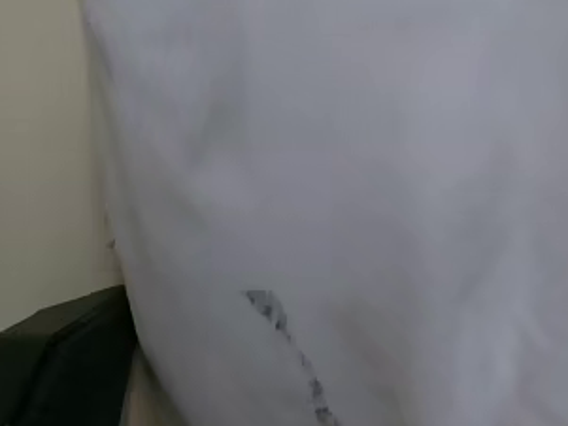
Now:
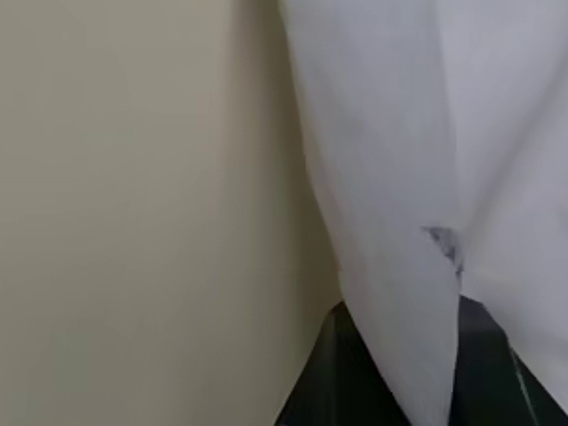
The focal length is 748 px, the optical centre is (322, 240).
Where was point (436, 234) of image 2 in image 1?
moved
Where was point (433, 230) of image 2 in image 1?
moved
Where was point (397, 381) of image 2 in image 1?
moved
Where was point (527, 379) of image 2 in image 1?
on the gripper
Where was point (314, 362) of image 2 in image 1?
on the gripper
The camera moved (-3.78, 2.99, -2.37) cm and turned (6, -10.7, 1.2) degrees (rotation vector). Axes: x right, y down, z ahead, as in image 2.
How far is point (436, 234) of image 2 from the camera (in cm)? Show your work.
Match in image 1: it moved, so can't triangulate
Depth by eye ≈ 7.1 cm
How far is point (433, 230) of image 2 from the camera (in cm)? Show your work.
Match in image 1: it moved, so can't triangulate
Depth by eye ≈ 7.1 cm
